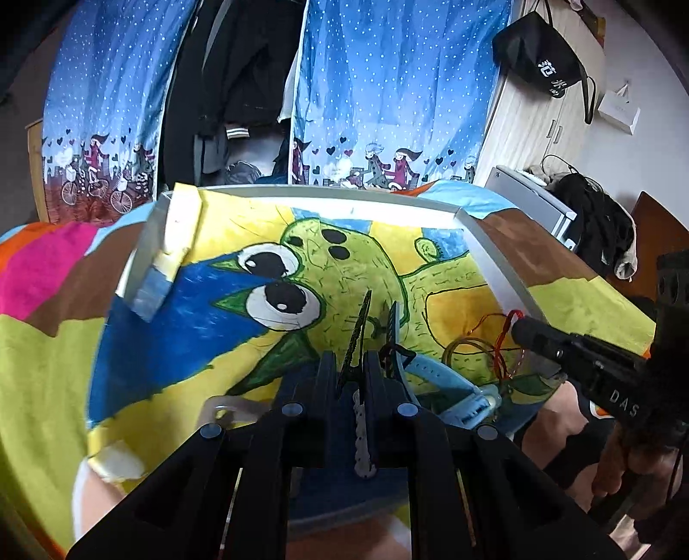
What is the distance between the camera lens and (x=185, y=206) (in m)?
0.179

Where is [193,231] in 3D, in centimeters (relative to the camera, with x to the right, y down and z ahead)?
(-12.5, -4.8, 18.8)

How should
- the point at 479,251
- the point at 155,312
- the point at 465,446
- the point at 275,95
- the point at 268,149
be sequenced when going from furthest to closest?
the point at 268,149 > the point at 275,95 > the point at 479,251 > the point at 155,312 > the point at 465,446

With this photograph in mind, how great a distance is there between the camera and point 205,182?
0.792 meters

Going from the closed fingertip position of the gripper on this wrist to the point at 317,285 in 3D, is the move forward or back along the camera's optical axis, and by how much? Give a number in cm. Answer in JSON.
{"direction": "forward", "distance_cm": 7.7}

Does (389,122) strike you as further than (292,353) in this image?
Yes

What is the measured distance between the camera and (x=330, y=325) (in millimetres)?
188

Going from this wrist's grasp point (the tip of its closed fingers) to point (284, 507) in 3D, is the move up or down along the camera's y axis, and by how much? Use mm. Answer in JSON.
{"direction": "down", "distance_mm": 17}

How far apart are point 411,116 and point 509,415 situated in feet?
2.644

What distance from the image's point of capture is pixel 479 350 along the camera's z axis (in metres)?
0.212

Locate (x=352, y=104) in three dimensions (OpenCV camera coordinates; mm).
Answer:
(20, -540, 634)

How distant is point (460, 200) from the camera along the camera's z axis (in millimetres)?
437

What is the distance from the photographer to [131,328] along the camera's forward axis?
0.115m

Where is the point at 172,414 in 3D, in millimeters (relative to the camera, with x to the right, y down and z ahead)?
(-98, 70, 113)

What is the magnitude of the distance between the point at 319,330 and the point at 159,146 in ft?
2.713

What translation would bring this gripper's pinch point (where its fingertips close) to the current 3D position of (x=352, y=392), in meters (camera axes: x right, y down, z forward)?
(0.004, 0.028, 0.023)

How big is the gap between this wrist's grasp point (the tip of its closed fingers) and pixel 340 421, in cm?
4.5

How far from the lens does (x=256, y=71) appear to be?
1.766ft

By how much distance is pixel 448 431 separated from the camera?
0.070 metres

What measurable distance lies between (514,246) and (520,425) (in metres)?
0.296

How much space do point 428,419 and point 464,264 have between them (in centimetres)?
25.5

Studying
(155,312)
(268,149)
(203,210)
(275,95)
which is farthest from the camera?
(268,149)

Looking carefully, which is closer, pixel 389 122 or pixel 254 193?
pixel 254 193

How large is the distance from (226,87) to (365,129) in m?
0.439

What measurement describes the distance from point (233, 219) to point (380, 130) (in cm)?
67.9

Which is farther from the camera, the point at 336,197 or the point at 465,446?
the point at 336,197

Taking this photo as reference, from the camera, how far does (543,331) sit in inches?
5.30
